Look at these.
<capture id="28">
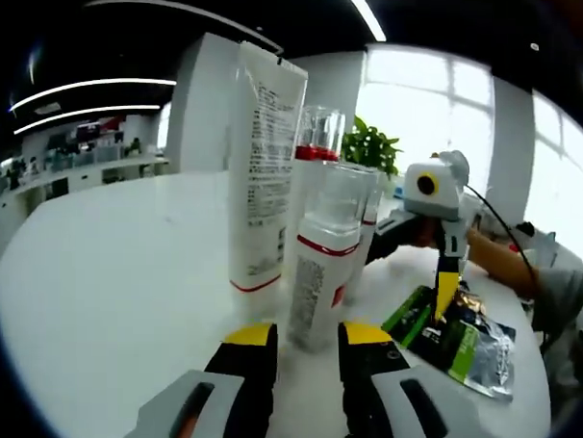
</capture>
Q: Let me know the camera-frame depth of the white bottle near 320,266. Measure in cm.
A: 9.8
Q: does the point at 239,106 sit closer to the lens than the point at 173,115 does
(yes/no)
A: yes
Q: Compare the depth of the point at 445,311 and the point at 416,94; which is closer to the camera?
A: point at 445,311
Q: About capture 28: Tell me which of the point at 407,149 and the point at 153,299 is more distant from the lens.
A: point at 407,149
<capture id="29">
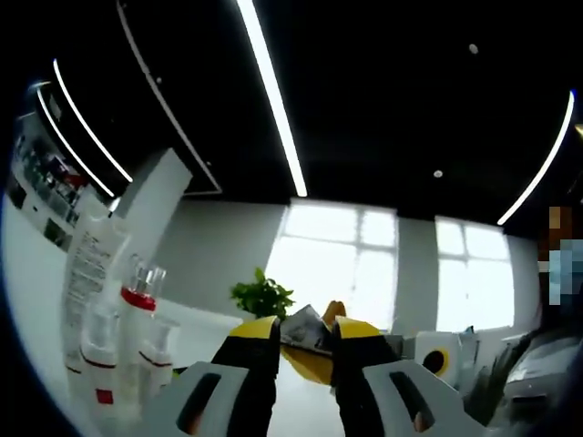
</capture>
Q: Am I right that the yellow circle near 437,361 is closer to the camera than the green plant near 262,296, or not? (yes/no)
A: yes
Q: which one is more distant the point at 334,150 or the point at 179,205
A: point at 179,205
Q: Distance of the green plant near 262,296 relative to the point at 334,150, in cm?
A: 212.3
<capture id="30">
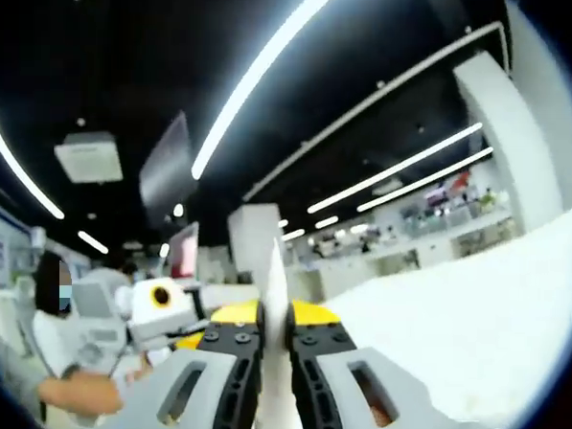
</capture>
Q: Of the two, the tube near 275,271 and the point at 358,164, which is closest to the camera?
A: tube near 275,271
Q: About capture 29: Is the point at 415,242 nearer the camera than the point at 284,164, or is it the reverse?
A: point at 415,242
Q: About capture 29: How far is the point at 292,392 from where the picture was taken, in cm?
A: 28.3
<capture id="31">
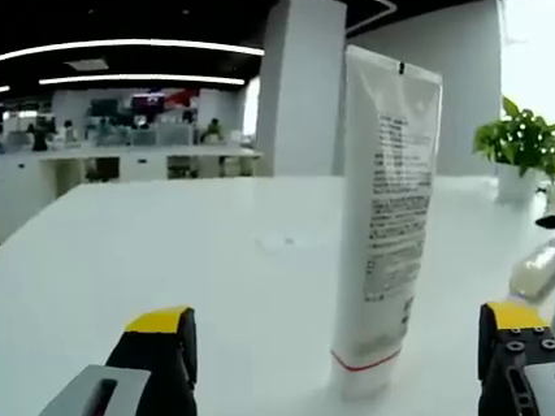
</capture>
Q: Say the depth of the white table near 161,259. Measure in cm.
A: 31.6
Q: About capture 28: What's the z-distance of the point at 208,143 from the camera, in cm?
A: 250.6
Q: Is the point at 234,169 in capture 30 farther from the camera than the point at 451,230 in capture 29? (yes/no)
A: yes
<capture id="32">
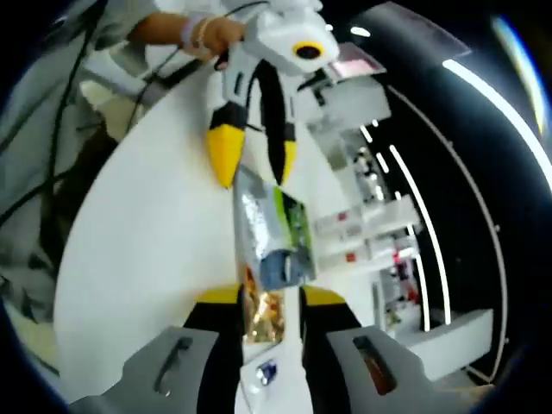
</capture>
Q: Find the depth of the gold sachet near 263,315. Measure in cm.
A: 13.3
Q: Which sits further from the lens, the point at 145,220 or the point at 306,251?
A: point at 306,251
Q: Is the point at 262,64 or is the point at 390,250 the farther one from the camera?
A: point at 390,250
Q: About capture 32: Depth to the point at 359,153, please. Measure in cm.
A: 483.0
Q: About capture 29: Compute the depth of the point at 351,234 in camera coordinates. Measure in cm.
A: 272.2
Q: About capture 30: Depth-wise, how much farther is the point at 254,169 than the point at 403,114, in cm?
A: 128.1
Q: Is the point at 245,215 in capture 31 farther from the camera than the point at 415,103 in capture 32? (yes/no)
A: no
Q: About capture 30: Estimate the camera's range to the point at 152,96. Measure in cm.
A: 166.6
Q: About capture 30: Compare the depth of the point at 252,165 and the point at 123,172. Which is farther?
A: point at 252,165
